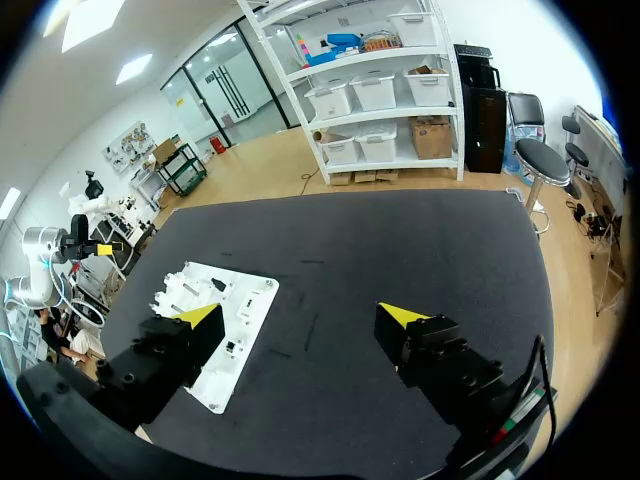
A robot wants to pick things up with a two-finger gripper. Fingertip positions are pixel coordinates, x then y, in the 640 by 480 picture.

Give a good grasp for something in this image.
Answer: [[247, 330], [269, 286]]

